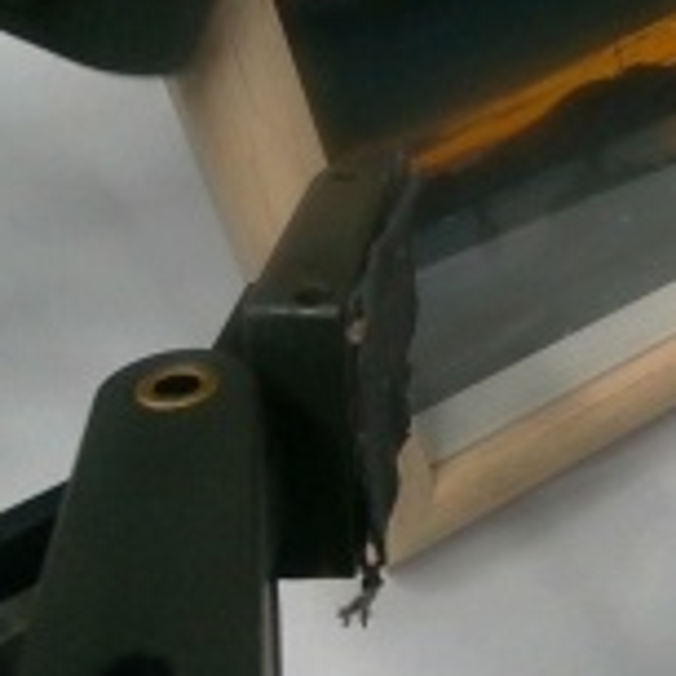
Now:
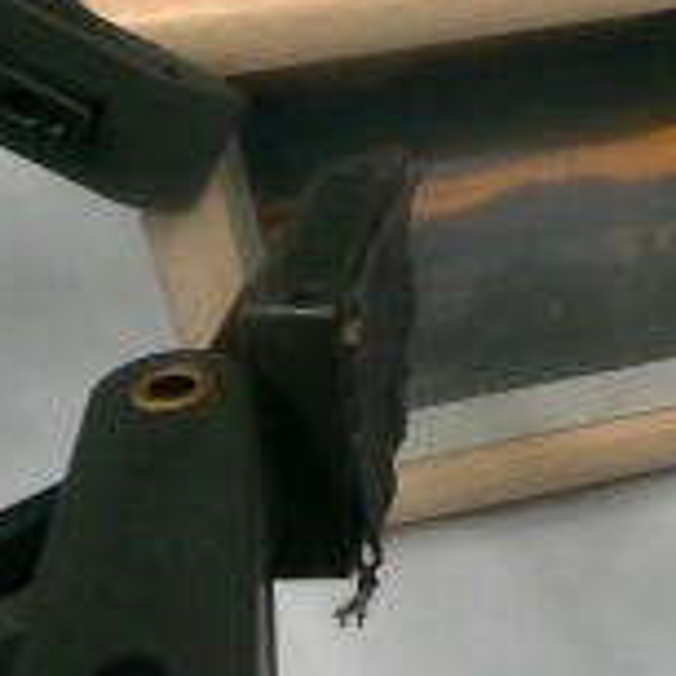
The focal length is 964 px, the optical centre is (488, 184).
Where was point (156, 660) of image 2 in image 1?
on the gripper
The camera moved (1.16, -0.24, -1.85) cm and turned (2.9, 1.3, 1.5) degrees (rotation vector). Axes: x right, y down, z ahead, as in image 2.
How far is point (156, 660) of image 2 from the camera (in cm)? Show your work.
Match in image 1: it moves with the camera, so can't triangulate
Estimated depth ≈ 4.9 cm
